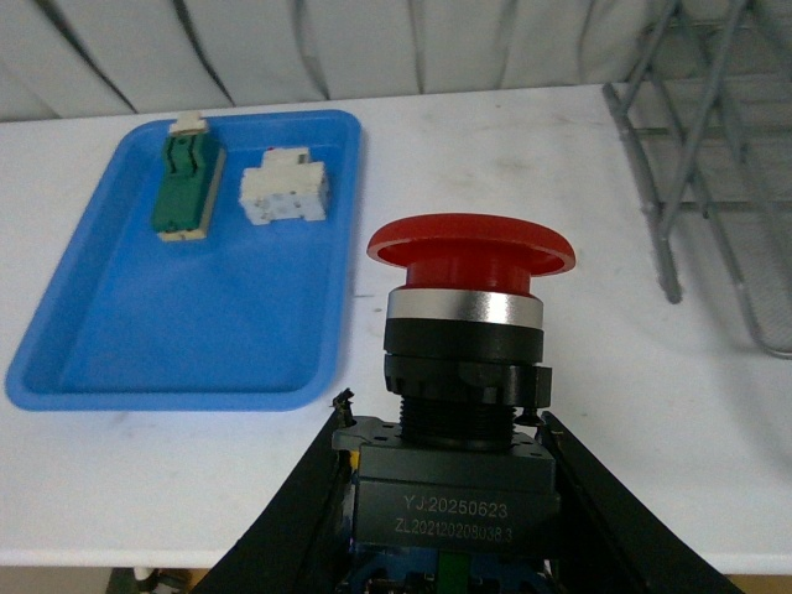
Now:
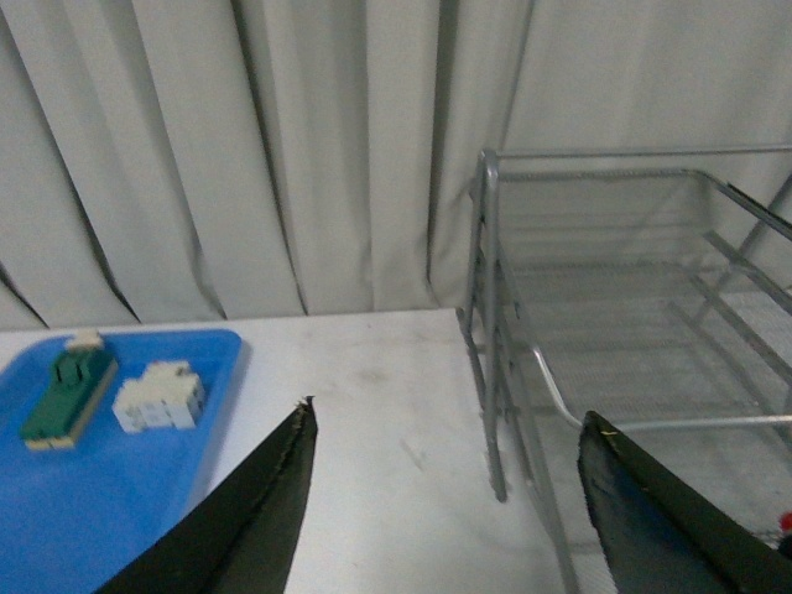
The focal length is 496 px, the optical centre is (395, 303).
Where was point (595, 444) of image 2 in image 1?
on the gripper
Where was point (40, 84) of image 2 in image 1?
out of view
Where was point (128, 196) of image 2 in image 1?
out of view
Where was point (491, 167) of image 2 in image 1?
out of view
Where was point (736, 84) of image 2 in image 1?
out of view
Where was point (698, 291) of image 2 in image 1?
out of view
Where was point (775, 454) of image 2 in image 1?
out of view
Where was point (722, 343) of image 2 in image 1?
out of view
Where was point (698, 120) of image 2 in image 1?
out of view
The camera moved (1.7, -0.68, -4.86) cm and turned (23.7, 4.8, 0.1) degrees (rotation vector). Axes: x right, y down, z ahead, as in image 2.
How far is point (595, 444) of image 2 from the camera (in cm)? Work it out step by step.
Match in image 1: it moves with the camera, so can't triangulate
Depth by eye ≈ 9.1 cm
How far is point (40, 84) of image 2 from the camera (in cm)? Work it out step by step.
Match in image 1: out of view, so can't triangulate
Depth by eye ≈ 45.4 cm
